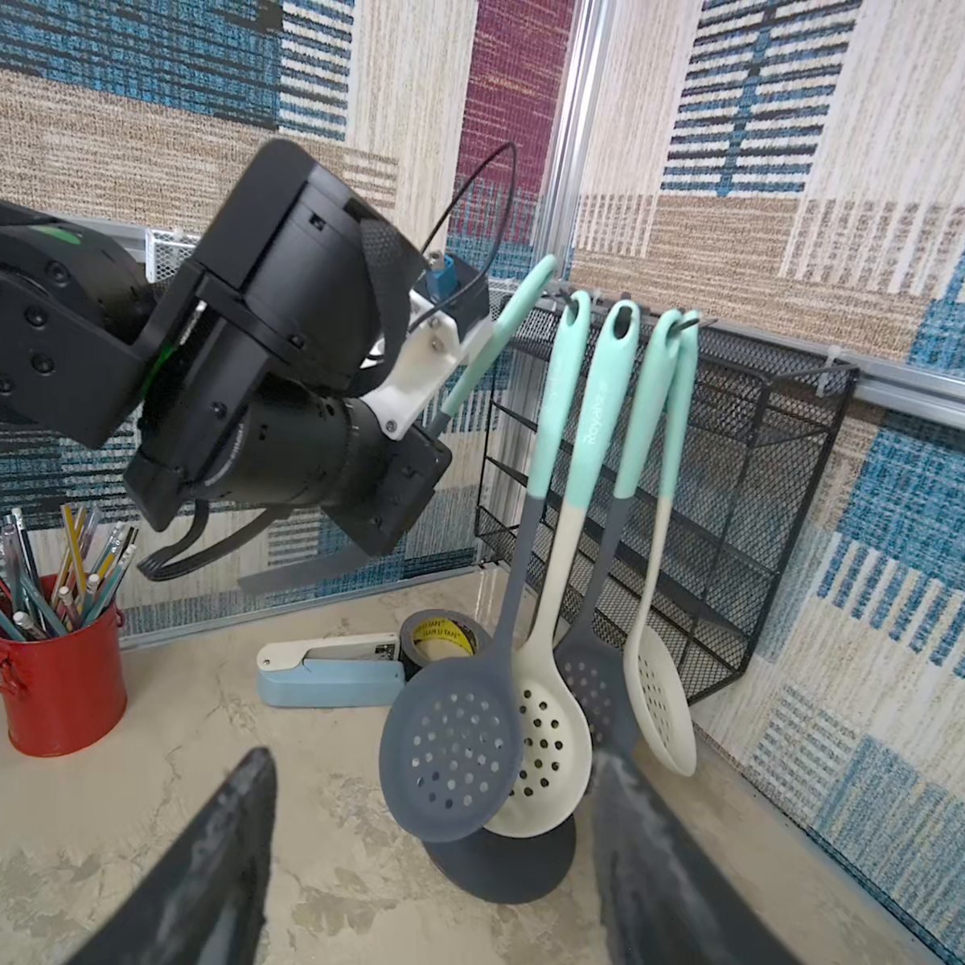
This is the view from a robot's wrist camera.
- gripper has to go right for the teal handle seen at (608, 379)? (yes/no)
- Yes.
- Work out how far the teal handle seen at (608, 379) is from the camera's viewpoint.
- Approx. 11.5 inches.
